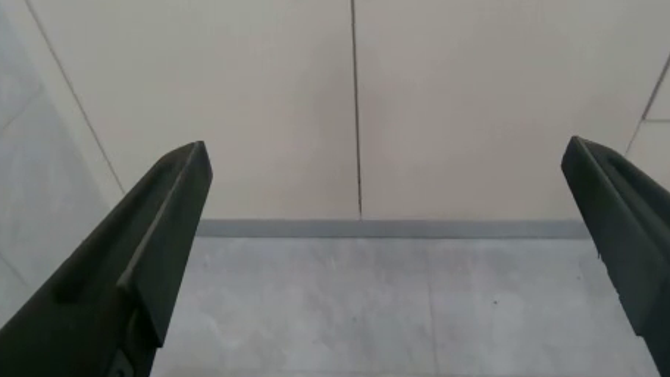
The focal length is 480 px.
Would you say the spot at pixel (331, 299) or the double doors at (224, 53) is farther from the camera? spot at pixel (331, 299)
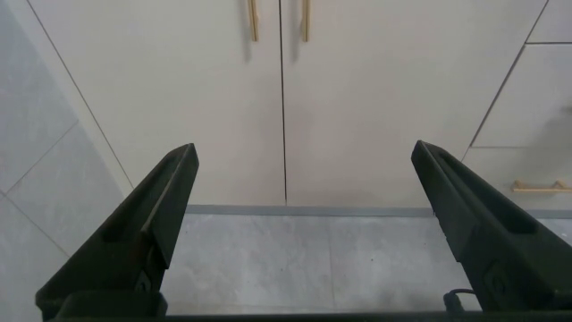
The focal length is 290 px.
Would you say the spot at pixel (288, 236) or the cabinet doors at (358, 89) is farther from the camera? spot at pixel (288, 236)
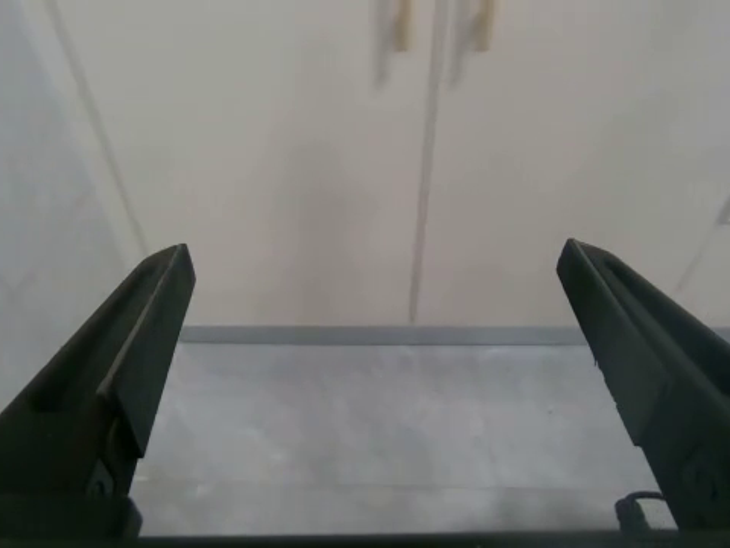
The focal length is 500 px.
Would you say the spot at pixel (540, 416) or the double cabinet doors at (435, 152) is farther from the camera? spot at pixel (540, 416)
